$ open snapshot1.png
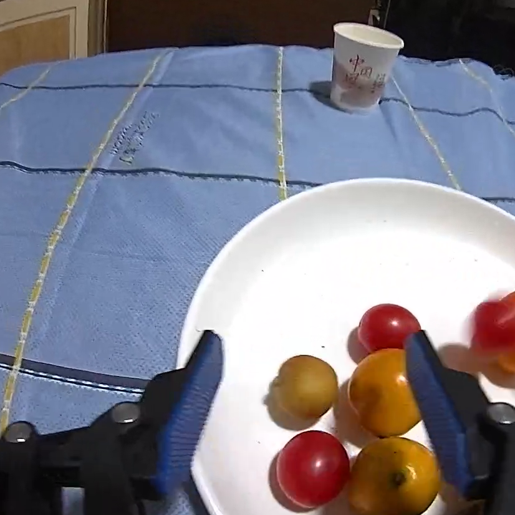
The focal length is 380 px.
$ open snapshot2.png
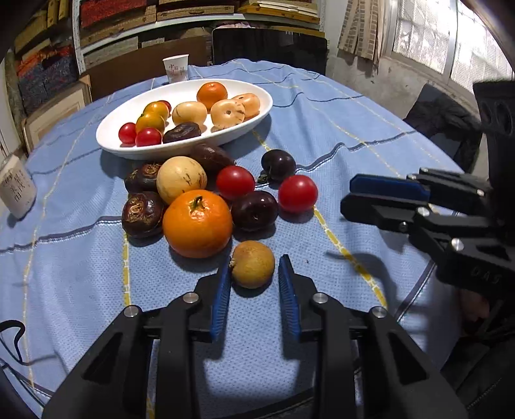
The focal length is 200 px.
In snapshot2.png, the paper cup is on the left.
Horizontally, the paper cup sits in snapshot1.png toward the right.
